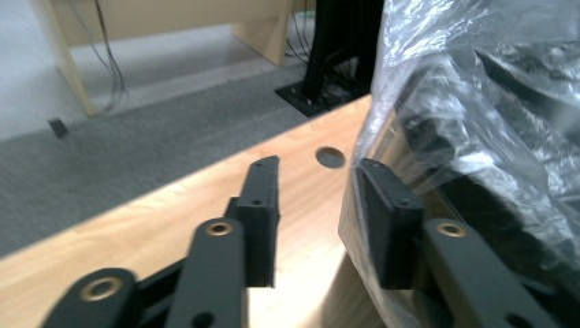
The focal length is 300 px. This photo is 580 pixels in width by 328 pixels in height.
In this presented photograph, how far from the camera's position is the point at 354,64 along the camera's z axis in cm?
177.2

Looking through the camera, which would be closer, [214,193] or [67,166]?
[214,193]

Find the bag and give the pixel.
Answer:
(478,103)

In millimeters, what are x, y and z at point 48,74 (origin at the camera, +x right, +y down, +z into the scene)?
(-1295, -480, 1585)

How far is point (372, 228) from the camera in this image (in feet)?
0.270

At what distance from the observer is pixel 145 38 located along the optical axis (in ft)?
6.557

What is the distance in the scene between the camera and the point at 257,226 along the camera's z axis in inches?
3.01

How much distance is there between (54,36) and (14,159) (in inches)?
20.37

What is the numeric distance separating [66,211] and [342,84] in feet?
5.026

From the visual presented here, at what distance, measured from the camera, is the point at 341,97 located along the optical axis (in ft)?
5.837

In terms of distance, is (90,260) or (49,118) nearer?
(90,260)

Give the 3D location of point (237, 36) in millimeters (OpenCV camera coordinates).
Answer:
(-379, -943, 2191)

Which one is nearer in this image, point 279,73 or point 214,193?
point 214,193

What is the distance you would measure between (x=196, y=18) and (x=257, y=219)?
5.299 feet

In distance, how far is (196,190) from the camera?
1.285ft

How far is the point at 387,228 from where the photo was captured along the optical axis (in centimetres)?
7.2

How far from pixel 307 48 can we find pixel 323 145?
192.6 centimetres

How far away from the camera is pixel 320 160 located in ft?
1.540
